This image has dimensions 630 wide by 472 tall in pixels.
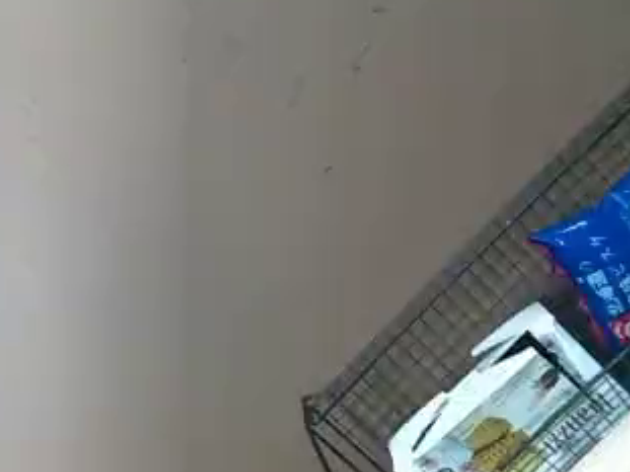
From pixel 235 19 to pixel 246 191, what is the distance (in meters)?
0.123

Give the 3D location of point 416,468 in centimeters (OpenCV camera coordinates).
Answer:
(7.2, 16.7, 55.7)

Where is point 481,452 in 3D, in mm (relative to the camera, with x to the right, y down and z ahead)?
(117, 154, 555)

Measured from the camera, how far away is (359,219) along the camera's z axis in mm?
594

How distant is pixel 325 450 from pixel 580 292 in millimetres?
224

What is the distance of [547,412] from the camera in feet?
1.815

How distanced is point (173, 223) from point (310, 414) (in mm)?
182

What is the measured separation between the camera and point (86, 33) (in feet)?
1.883

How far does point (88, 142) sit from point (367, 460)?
32.6 centimetres

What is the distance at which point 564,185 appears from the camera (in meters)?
0.594

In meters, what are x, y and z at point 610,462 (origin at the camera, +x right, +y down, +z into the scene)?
(0.154, 0.119, 0.414)

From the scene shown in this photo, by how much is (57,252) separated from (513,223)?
0.343 m

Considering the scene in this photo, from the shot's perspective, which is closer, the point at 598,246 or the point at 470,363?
the point at 598,246

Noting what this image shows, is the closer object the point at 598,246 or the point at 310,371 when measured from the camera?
the point at 598,246

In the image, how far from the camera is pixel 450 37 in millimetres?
583

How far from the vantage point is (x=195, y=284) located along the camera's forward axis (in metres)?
0.594

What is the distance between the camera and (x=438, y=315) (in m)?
0.602

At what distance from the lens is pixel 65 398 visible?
1.967 ft

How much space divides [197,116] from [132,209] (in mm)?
85

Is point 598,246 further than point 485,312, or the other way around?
point 485,312

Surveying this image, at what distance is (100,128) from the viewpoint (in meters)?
0.581
